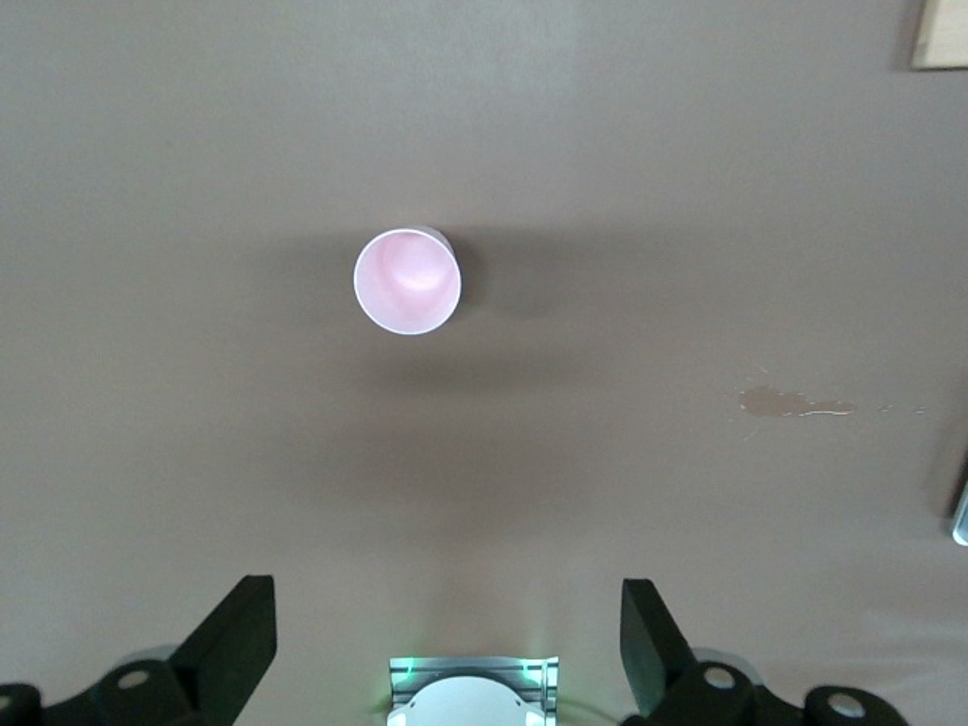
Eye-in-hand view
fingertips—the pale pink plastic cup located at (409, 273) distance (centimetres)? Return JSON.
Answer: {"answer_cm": 36.0}
